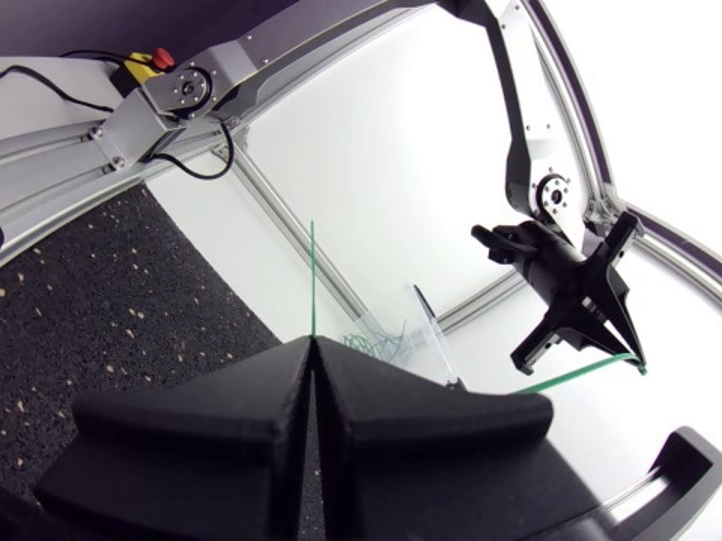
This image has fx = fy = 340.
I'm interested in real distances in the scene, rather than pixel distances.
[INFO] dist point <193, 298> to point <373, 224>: 53.5 centimeters
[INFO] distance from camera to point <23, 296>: 13.1 centimeters
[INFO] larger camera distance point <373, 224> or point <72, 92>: point <373, 224>
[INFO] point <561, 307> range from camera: 24.7 centimeters
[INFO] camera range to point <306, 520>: 25.9 centimeters
